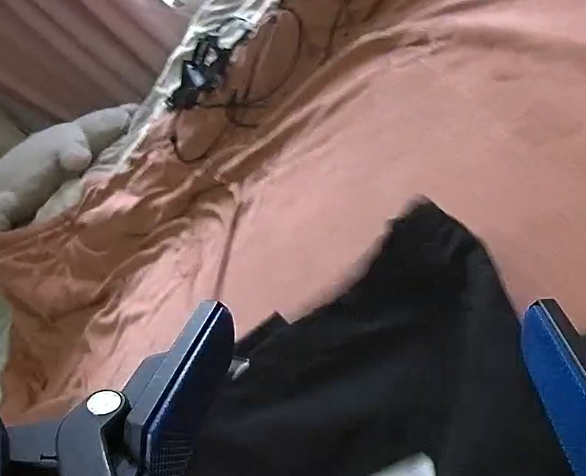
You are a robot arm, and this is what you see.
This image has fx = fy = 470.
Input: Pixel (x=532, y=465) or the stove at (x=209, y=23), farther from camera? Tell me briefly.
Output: I can't spot any stove.
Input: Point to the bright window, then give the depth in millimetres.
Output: I don't see any bright window in this image.
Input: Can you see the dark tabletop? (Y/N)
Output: N
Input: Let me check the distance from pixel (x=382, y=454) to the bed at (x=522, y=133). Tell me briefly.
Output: Estimated: 206 millimeters.
